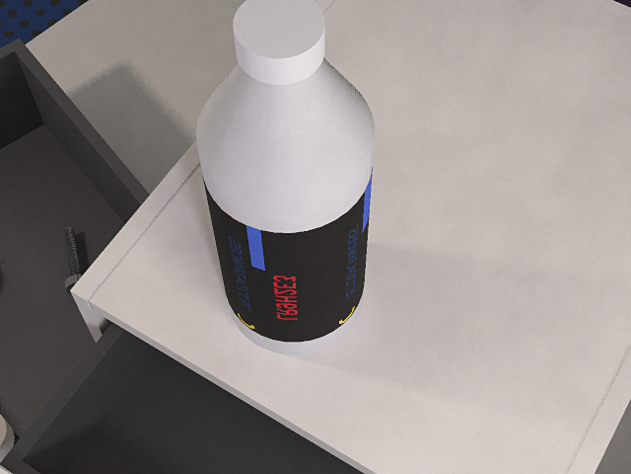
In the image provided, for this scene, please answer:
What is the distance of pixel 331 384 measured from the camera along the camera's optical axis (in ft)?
1.510

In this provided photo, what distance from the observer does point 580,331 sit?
47.3cm

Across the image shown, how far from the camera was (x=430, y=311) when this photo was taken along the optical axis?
47.9 cm

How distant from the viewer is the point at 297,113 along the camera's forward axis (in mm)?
335

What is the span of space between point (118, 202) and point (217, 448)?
1.540 ft

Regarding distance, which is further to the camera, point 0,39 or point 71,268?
point 0,39

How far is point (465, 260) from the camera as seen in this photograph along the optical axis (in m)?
0.493

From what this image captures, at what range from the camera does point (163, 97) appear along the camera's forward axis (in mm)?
1074

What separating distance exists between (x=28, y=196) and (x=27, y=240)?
0.174 feet

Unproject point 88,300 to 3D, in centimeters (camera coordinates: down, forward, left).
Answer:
(3.1, 48.4, 11.2)

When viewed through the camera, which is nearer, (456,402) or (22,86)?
(456,402)

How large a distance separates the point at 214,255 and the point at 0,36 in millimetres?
1775

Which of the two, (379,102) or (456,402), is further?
(379,102)

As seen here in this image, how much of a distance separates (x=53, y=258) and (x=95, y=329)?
1.559 ft

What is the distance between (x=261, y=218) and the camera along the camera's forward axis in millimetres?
363

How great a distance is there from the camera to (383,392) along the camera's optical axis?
45.8cm

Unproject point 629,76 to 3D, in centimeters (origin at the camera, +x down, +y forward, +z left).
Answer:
(-9.0, 55.2, -17.7)
